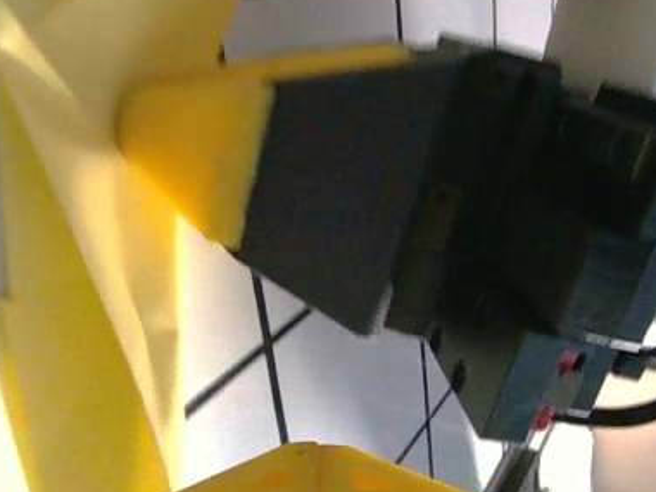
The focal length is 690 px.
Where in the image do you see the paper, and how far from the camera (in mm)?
(85,240), 143 mm

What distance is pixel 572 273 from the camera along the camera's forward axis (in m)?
0.117

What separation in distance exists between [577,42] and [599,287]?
0.210ft

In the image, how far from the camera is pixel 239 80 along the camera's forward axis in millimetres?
127

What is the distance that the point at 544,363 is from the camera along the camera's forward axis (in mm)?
123

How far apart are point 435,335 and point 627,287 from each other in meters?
0.046

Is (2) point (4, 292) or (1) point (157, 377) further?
(1) point (157, 377)

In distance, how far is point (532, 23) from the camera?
37.8 centimetres

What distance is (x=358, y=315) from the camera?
13.9 cm

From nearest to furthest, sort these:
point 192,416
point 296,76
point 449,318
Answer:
point 296,76 < point 449,318 < point 192,416

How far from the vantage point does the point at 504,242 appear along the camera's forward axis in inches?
5.43

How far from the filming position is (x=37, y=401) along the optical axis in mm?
138

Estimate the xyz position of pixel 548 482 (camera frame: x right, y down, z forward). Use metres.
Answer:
(0.171, 0.184, 0.539)

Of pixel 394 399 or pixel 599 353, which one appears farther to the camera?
pixel 394 399

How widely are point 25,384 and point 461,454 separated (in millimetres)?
278

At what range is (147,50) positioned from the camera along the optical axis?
0.146 metres

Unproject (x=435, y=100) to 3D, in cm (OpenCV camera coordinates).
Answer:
(2.0, -2.7, 12.6)
